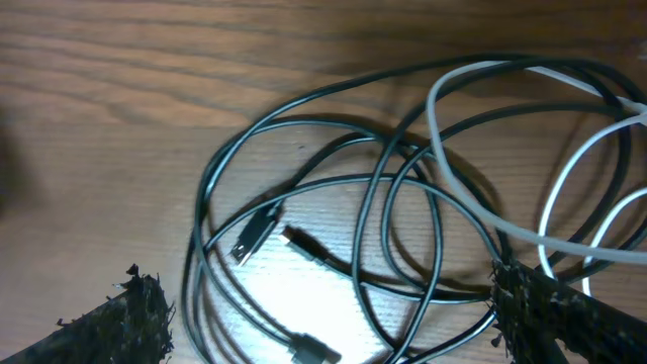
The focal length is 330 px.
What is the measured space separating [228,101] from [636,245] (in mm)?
245

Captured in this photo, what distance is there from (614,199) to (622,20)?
94mm

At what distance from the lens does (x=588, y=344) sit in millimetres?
61

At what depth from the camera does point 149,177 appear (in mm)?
213

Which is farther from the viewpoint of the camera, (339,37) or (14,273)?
(14,273)

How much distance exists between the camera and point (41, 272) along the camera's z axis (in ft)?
0.758

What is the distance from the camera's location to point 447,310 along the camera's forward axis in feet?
0.654

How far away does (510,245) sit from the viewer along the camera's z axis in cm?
18.6

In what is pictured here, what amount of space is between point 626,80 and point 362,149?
0.137m

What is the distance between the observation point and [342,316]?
208 mm

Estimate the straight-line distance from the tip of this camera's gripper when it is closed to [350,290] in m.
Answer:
0.117

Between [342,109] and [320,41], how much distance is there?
0.041 m

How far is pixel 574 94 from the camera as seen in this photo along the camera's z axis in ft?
0.583

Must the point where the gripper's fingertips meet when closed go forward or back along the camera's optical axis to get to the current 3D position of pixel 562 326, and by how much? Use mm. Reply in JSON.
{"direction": "back", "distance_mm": 27}

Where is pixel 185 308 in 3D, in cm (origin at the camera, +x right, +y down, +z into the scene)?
(-9.1, 8.7, 22.0)

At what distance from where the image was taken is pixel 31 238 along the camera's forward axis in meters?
0.229

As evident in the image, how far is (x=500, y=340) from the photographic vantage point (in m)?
0.198

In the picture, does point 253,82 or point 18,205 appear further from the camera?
point 18,205

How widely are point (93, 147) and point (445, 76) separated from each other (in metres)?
0.226

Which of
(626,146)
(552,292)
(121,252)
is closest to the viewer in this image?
(552,292)

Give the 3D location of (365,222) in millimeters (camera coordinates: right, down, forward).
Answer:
(27, 26, 199)

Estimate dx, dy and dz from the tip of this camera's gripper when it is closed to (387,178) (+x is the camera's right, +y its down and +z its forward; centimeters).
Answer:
(3.7, -3.6, 8.5)

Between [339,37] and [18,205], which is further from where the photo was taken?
[18,205]

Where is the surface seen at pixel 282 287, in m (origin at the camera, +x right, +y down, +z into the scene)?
(-0.024, 0.069, 0.210)

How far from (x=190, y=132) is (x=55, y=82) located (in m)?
0.099

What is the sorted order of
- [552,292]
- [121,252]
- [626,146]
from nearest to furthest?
[552,292], [626,146], [121,252]

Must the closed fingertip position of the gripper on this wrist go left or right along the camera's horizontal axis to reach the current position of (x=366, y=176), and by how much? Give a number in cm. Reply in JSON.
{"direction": "right", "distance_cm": 2.7}
